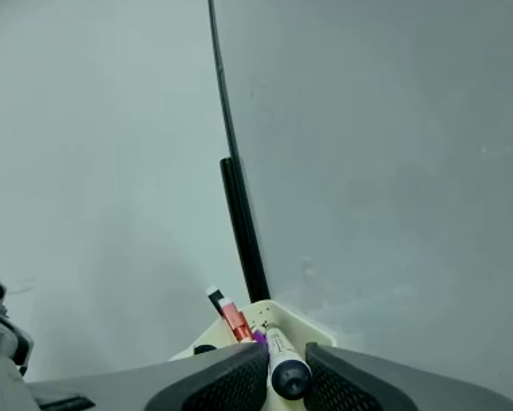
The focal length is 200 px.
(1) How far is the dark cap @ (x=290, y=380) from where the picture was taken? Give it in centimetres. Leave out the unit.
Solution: 6.6
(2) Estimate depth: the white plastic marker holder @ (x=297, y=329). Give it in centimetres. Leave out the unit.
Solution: 14.3
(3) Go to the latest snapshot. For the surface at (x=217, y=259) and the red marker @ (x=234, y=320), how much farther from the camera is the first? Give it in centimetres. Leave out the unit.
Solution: 7.8
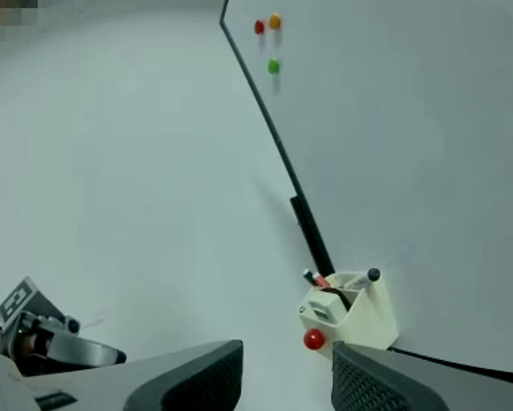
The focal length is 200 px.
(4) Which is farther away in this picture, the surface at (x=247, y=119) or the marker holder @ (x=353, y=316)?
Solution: surface at (x=247, y=119)
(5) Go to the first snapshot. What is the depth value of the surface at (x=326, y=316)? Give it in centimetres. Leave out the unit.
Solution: 10.8
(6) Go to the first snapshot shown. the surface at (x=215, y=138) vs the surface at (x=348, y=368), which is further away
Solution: surface at (x=215, y=138)
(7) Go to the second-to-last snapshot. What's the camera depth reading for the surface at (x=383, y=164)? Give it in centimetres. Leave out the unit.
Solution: 6.3
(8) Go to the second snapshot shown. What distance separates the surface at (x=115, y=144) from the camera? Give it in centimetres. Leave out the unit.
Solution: 76.3
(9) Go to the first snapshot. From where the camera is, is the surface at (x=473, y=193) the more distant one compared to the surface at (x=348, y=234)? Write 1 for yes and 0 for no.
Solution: 0
